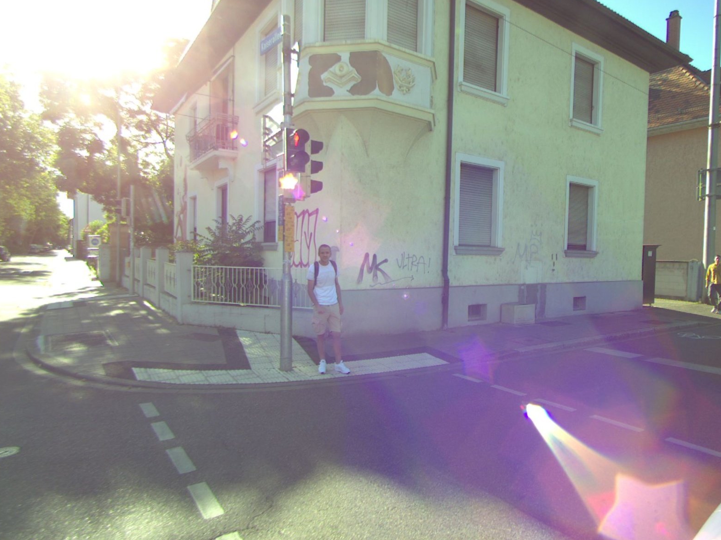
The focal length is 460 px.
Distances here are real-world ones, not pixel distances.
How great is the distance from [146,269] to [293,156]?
10287mm

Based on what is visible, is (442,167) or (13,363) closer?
(13,363)

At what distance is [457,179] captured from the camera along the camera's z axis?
9506 millimetres

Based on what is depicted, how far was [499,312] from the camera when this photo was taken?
33.8 ft

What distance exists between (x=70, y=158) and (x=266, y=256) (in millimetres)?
14418

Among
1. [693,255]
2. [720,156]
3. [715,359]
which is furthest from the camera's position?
[693,255]

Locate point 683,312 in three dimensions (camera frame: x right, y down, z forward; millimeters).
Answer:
(9425, 1205, 12960)

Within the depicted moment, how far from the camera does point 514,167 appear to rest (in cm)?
1047

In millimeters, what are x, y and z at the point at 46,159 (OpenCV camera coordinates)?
(-14377, -4875, 21508)

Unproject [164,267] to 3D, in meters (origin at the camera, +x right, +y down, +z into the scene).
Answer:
(-4.94, -0.06, 11.78)

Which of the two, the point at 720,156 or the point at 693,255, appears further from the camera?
the point at 693,255

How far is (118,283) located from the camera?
1877 centimetres

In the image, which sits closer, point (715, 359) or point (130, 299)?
point (715, 359)

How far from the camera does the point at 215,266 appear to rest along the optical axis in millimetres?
9563

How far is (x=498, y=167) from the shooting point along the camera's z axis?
10256 mm

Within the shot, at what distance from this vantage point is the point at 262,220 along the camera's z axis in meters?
11.5

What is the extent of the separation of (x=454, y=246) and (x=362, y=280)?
7.75ft

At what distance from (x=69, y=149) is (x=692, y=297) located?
85.9 feet

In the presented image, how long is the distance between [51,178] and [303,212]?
58.0 ft

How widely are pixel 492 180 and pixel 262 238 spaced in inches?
224

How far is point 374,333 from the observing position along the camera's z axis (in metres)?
8.45

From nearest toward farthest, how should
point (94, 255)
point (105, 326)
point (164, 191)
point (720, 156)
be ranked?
point (105, 326), point (720, 156), point (164, 191), point (94, 255)

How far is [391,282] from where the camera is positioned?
874 cm
